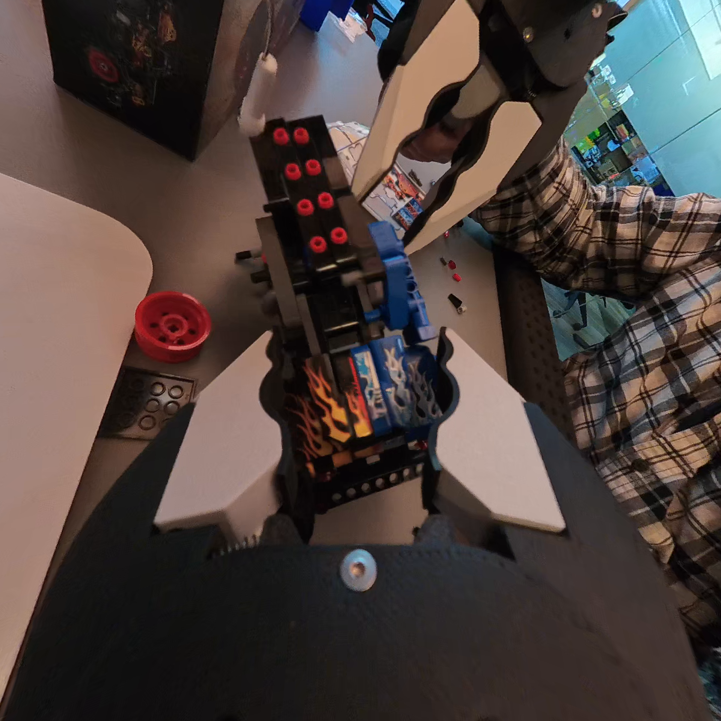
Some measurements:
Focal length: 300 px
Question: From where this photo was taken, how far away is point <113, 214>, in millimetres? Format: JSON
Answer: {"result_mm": 160}

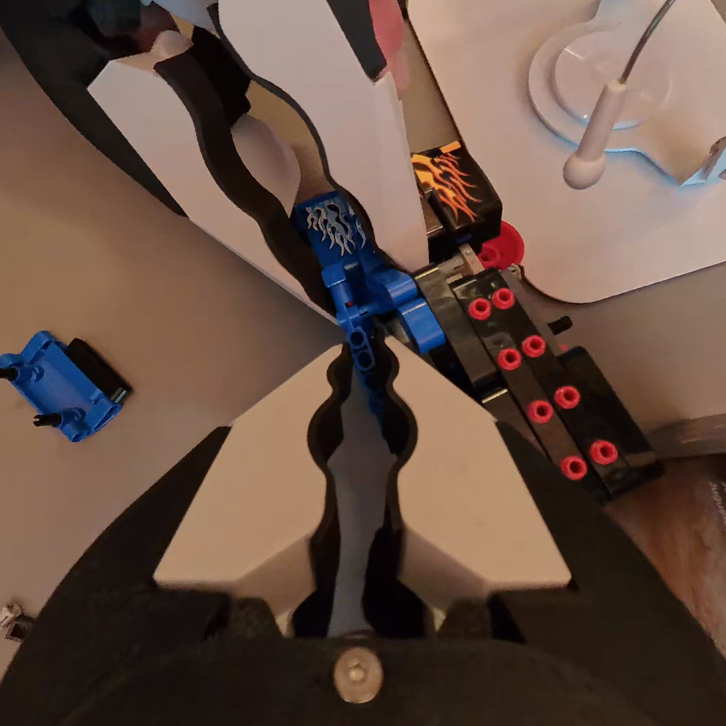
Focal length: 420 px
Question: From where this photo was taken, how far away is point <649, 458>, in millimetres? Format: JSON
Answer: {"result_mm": 111}

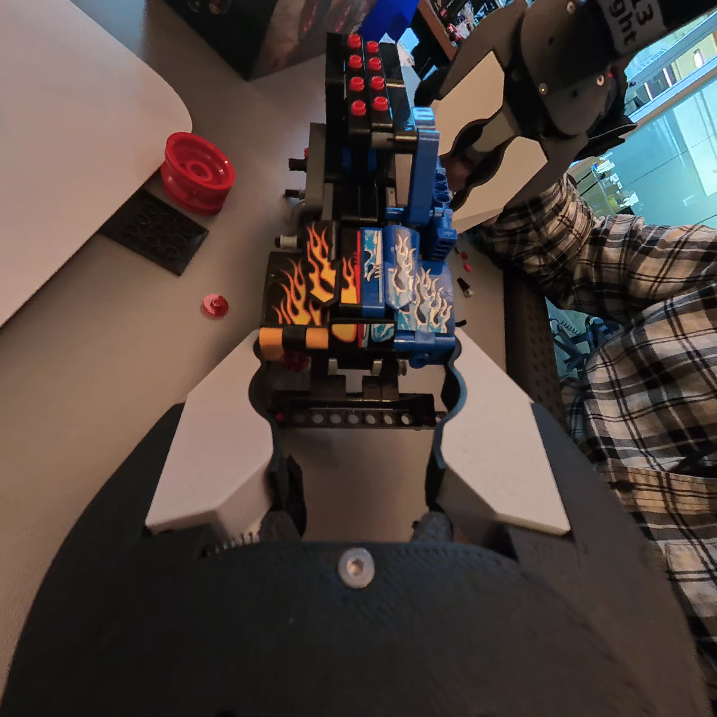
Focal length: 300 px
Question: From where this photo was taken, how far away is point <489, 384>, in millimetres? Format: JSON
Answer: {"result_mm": 95}

